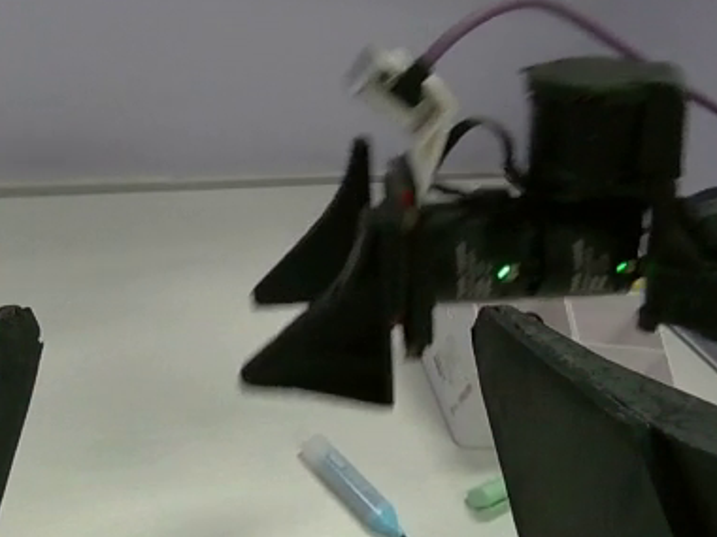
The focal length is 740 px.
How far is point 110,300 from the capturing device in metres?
0.63

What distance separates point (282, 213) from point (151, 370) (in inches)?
11.36

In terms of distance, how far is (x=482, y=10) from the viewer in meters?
0.89

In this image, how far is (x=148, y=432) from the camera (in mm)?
536

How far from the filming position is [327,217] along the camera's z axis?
425 mm

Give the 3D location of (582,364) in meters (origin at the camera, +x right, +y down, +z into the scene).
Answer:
(0.032, 0.014, 0.111)

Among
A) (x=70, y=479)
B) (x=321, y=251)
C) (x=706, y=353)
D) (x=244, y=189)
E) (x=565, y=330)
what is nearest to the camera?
(x=321, y=251)

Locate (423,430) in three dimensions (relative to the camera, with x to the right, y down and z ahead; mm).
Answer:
(53, 136, 635)

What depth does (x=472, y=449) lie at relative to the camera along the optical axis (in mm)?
636

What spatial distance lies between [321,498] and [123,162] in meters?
0.43

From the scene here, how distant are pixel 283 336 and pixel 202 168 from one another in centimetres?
53.4

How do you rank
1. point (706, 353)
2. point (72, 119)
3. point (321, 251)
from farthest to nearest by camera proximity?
point (706, 353), point (72, 119), point (321, 251)

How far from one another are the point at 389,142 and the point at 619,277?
62.4 centimetres

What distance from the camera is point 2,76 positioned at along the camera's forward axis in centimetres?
65.4

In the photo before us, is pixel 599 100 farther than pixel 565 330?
No

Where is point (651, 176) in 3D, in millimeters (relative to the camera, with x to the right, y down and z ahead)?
(127, -41, 335)

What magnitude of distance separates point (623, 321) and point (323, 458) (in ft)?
1.07

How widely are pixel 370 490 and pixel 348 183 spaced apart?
250 mm

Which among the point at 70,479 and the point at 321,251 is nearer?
the point at 321,251

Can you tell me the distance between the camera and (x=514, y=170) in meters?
0.37

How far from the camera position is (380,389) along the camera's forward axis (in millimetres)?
356

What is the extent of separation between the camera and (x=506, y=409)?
0.14 m

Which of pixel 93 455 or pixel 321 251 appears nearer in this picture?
pixel 321 251
